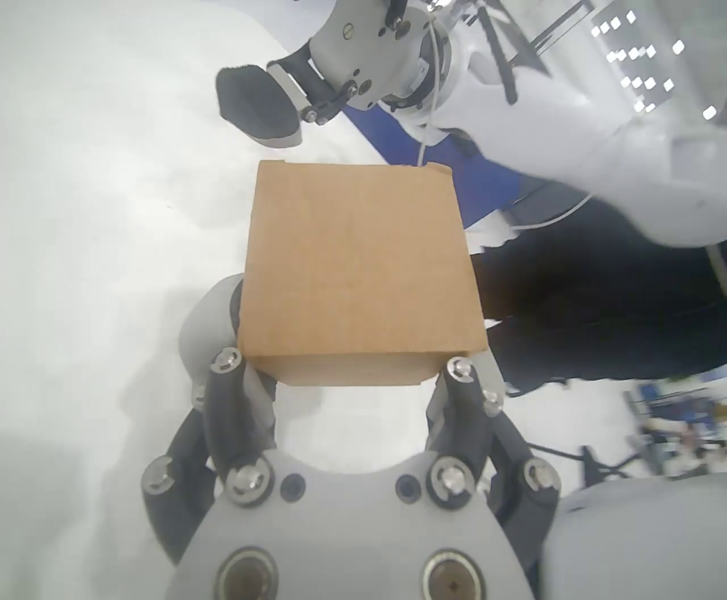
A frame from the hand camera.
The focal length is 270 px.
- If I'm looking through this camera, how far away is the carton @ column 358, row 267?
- 3.6 in
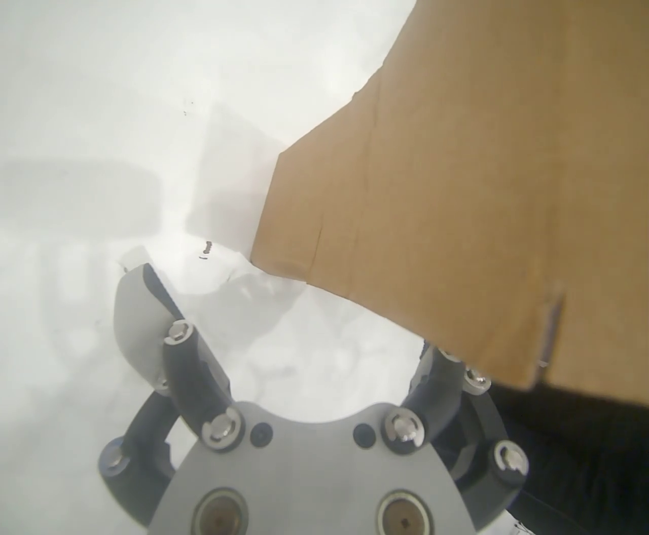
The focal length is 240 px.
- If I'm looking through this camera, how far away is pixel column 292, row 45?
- 6.4 in
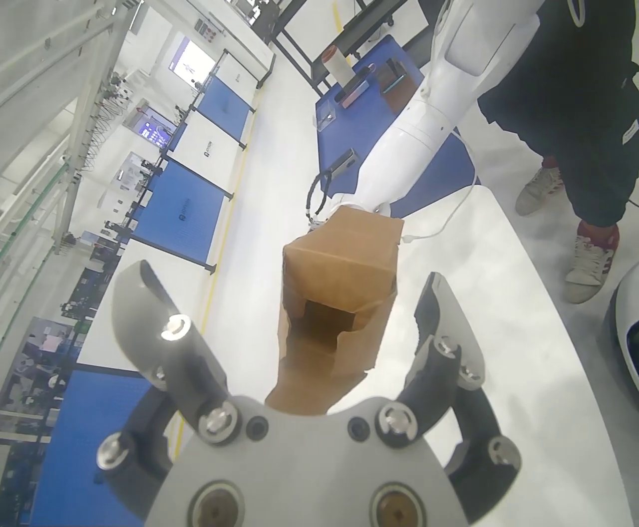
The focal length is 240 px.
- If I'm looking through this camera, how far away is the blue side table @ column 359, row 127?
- 31.7 in
